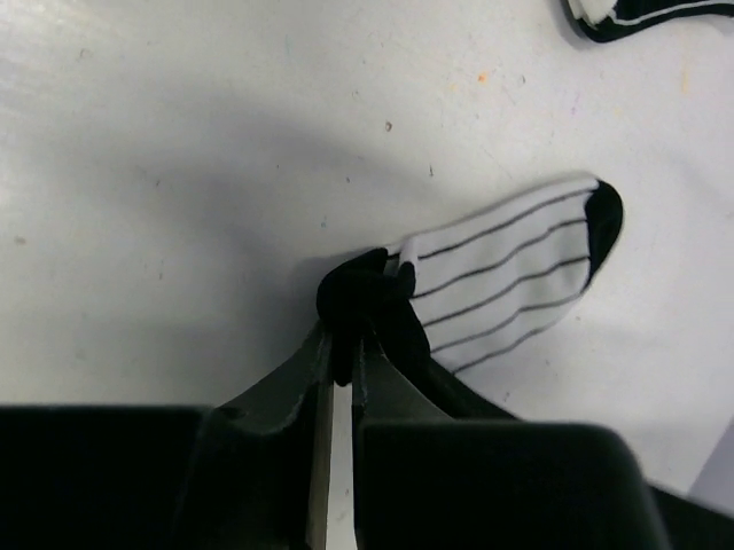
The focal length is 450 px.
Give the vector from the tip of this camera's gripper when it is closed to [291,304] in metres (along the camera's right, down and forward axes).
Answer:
(-0.020, -0.008, 0.010)

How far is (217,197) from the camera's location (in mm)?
133

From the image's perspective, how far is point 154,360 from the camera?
0.141 metres

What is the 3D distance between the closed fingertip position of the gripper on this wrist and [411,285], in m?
0.034

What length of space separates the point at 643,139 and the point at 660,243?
0.081 m

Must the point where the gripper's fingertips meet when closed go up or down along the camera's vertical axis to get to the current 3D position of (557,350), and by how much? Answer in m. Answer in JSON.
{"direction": "down", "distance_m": 0.025}

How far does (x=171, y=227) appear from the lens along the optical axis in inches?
5.10

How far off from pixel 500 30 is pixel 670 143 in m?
0.146

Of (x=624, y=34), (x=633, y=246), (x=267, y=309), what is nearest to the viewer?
(x=267, y=309)

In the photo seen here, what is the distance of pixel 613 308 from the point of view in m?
0.280

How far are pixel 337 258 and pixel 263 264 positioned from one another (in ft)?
0.091

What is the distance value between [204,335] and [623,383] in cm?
30.9

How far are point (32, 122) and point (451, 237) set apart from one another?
5.57 inches

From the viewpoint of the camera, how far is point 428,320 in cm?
19.6

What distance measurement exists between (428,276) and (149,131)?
0.374 ft

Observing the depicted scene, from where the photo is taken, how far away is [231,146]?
13.0 cm

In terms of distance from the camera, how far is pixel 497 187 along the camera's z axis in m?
0.190

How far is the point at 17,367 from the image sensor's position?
122mm

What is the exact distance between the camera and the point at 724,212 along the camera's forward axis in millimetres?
312

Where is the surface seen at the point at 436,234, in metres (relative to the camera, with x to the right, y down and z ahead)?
(0.029, -0.018, 0.182)

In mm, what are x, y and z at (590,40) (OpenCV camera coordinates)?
(95, -100, 187)

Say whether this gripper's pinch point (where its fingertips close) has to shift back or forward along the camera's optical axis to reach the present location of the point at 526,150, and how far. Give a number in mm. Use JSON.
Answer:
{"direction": "forward", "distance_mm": 42}

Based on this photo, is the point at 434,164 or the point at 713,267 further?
the point at 713,267

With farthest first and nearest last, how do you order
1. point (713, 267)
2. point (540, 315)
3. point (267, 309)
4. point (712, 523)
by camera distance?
point (713, 267) → point (540, 315) → point (267, 309) → point (712, 523)

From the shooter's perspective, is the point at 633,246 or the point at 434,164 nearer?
the point at 434,164

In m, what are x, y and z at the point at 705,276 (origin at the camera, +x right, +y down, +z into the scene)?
(0.258, -0.001, 0.337)

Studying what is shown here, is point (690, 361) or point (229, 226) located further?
point (690, 361)
